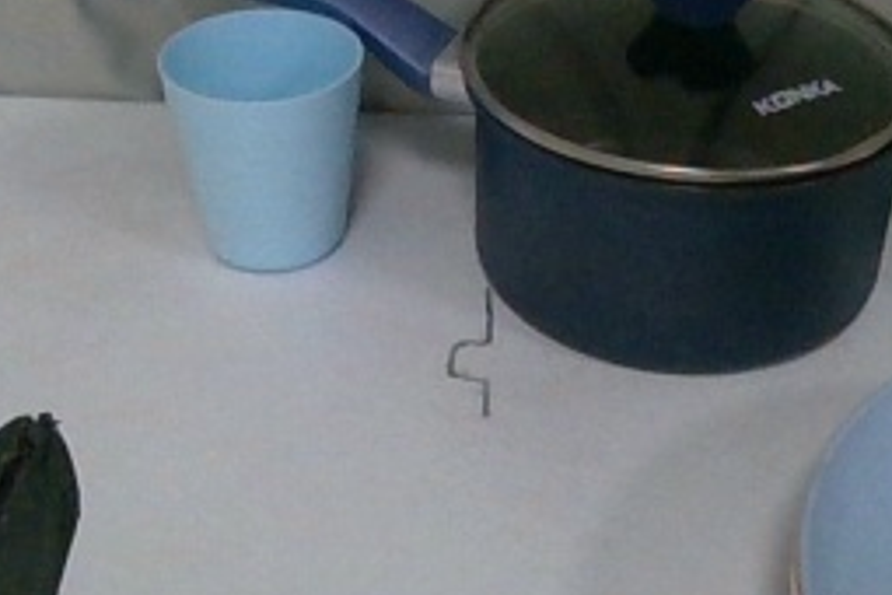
Suppose the right side of the image were blacked out. Would the blue cup be hidden?
no
After a left-right mirror of this image, would the blue cup sit in the right or left half?
right
